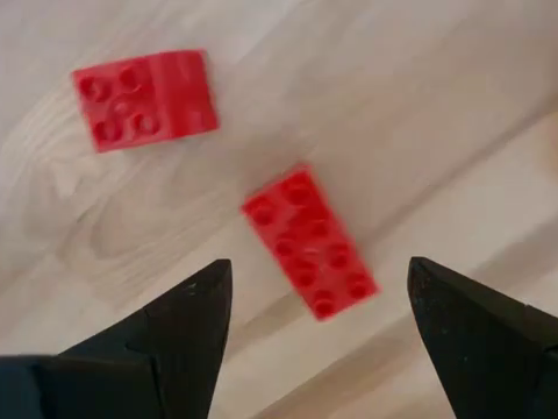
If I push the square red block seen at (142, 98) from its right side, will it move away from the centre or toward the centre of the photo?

away from the centre

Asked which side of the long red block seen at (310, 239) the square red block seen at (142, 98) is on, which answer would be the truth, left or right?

left

